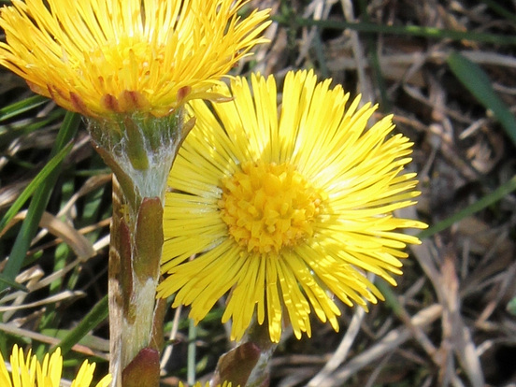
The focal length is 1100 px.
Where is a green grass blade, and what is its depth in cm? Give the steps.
Position in the image: (42, 196)
Endpoints: (8, 277), (74, 114)
Apparent size = sqrt((74 - 8)^2 + (277 - 114)^2) = 176 px
True size: about 1.8 cm
Distance from the camera = focal length * true size / apparent size = 1100 * 1.8 / 176 = 11.2 cm
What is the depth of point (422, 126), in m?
0.144
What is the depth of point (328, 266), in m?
0.101
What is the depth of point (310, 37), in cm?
13.8
